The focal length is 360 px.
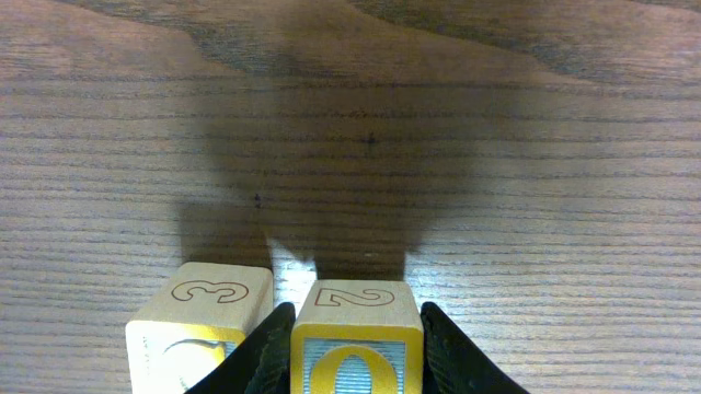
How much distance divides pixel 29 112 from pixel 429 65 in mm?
113

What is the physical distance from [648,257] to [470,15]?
0.309 feet

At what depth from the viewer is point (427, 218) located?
0.356 ft

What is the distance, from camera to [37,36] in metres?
0.094

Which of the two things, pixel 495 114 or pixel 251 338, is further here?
pixel 495 114

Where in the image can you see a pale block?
(203, 321)

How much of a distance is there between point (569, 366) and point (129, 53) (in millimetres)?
171

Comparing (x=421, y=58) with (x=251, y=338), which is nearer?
(x=251, y=338)

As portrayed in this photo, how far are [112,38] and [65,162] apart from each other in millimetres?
39

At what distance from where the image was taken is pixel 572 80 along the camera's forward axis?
0.097m

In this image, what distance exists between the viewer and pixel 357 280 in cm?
10.7

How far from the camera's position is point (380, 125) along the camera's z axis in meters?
0.100

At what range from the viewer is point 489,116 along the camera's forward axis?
0.327 feet

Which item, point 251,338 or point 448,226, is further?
point 448,226

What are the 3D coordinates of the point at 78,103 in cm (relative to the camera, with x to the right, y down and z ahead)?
(-7.7, -2.6, 9.9)

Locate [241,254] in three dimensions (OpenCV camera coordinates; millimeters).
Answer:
(-35, 18, 112)

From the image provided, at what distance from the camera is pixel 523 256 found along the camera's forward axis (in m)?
0.112

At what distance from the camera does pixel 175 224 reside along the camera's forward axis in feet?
0.358
